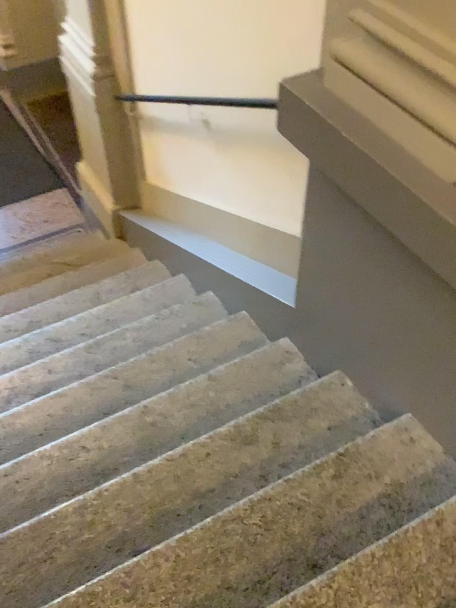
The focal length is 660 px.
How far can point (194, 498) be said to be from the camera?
2.00 metres

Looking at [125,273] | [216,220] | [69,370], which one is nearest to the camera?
[69,370]

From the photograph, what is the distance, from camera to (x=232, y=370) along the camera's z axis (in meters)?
2.61

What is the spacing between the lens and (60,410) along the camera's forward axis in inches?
103

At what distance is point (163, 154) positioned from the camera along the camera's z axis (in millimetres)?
3632

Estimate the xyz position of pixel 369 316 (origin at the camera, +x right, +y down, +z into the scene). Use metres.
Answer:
(0.44, 0.04, 2.05)

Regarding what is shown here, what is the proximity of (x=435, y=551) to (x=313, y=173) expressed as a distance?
3.70ft

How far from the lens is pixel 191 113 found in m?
3.16

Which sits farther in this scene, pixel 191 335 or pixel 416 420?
pixel 191 335

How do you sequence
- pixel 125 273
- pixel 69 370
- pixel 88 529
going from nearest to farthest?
pixel 88 529 → pixel 69 370 → pixel 125 273

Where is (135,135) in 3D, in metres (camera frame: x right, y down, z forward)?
(-0.54, -0.98, 3.90)

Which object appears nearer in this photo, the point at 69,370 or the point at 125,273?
the point at 69,370

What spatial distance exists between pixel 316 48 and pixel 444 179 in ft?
2.53

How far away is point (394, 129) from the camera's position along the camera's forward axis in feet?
5.43

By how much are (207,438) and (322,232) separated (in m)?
0.77

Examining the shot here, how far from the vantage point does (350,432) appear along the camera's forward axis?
84.4 inches

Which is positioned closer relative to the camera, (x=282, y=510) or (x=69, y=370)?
(x=282, y=510)

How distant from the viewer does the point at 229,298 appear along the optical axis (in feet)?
9.86

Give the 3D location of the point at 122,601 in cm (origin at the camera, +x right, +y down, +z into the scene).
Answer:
(-27, 75, 164)

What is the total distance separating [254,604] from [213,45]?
2069 mm

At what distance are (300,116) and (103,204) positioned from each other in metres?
2.83

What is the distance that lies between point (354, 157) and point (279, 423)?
3.05 feet

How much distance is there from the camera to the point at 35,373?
2.94 m
